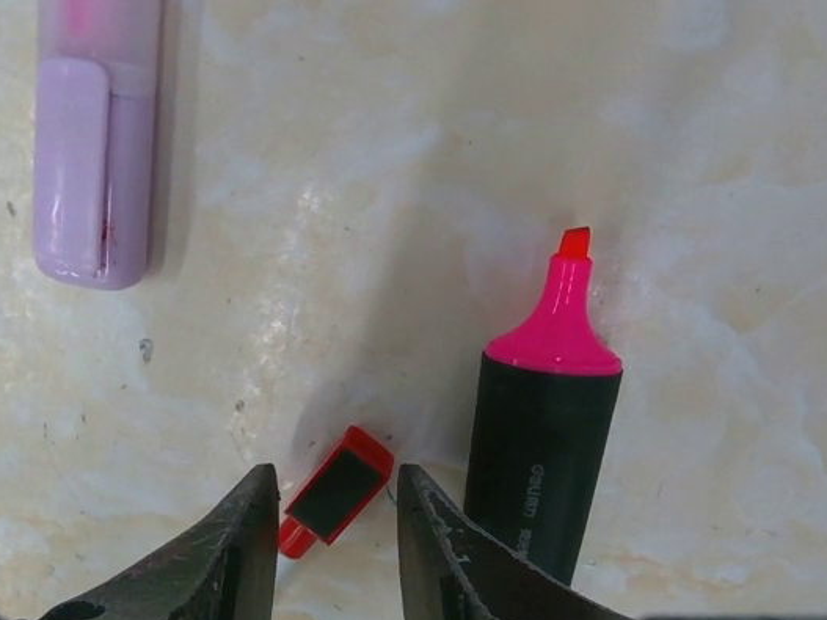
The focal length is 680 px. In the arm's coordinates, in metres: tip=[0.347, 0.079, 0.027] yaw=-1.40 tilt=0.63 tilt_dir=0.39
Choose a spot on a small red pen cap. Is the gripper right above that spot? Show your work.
Small red pen cap: at (349, 479)
Spot straight below the gripper: (338, 474)
Gap right in the image ≈ 0.002 m
Gap up in the image ≈ 0.000 m
Image right, in the arm's axes = (cos(yaw), sin(yaw)) = (cos(-1.40), sin(-1.40)) = (0.170, -0.985)
Image up, in the arm's axes = (-sin(yaw), cos(yaw)) = (0.985, 0.170)
Move = gap right * image right + gap up * image up = 0.002 * (0.170, -0.985) + 0.000 * (0.985, 0.170) = (0.000, -0.002) m
Target = tip + move = (0.347, 0.079) + (0.000, -0.002) = (0.347, 0.077) m
Length of the move = sqrt(0.000^2 + (-0.002)^2) = 0.002 m
Lined up (within 0.02 m)? 0.002 < 0.02, so yes
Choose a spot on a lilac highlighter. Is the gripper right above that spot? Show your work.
Lilac highlighter: at (99, 32)
Spot straight below the gripper: (338, 474)
Gap right in the image ≈ -0.046 m
Gap up in the image ≈ 0.089 m
Image right, in the arm's axes = (cos(yaw), sin(yaw)) = (cos(-1.40), sin(-1.40)) = (0.170, -0.985)
Image up, in the arm's axes = (-sin(yaw), cos(yaw)) = (0.985, 0.170)
Move = gap right * image right + gap up * image up = -0.046 * (0.170, -0.985) + 0.089 * (0.985, 0.170) = (0.080, 0.060) m
Target = tip + move = (0.347, 0.079) + (0.080, 0.060) = (0.427, 0.139) m
Length of the move = sqrt(0.080^2 + 0.060^2) = 0.100 m
Lined up (within 0.02 m)? 0.100 >= 0.02, so no
